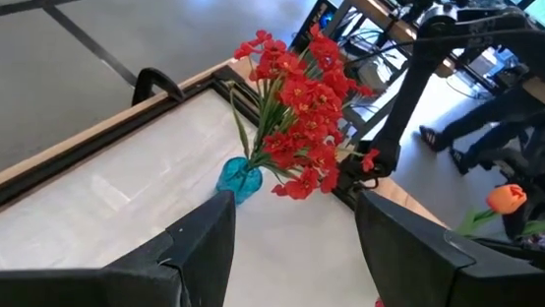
(1) How much distance separates the camera from point (22, 165)?
[A] 29.7 centimetres
[B] 65.4 centimetres
[C] 44.1 centimetres
Solution: [C] 44.1 centimetres
(2) Tell me how far it is between point (22, 165) and point (481, 241).
[A] 136.4 centimetres
[B] 420.9 centimetres
[C] 239.6 centimetres
[D] 77.6 centimetres
Solution: [D] 77.6 centimetres
(3) Does point (228, 131) appear deeper in the image than point (228, 261)?
[A] Yes
[B] No
Solution: [A] Yes
(4) Point (481, 241) — depth?
[A] 118.0 centimetres
[B] 42.7 centimetres
[C] 59.9 centimetres
[D] 84.1 centimetres
Solution: [C] 59.9 centimetres
(5) For the log: distance between point (228, 261) and point (30, 195)?
[A] 72.0 centimetres
[B] 47.3 centimetres
Solution: [B] 47.3 centimetres
(6) the depth at point (11, 55)?
[A] 232.4 centimetres
[B] 96.9 centimetres
[C] 150.1 centimetres
[D] 62.6 centimetres
Solution: [C] 150.1 centimetres
